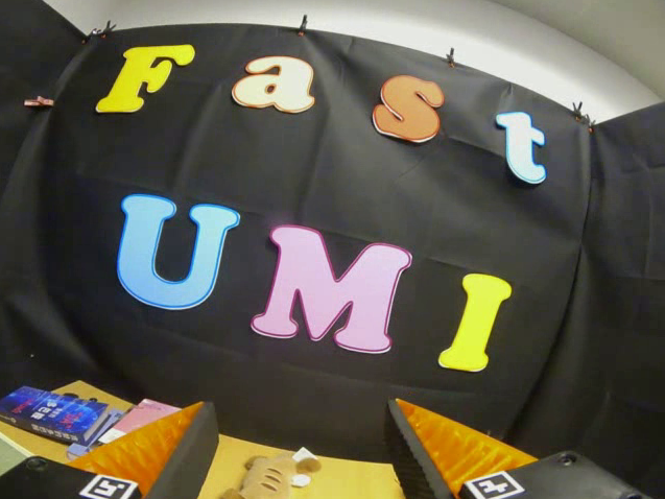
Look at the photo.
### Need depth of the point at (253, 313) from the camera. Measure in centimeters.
81.6 centimeters

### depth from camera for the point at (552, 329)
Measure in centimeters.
87.5 centimeters

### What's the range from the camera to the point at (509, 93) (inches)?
37.1 inches

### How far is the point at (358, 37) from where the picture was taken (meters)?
0.930 meters

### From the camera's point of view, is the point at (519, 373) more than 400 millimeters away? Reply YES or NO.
YES

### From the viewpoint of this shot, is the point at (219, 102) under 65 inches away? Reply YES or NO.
YES

